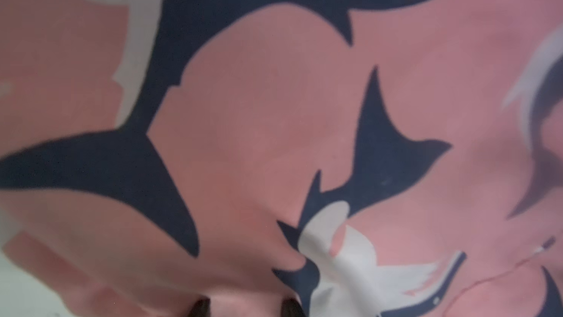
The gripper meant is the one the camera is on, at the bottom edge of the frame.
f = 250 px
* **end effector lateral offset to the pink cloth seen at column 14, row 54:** 6 centimetres to the left.
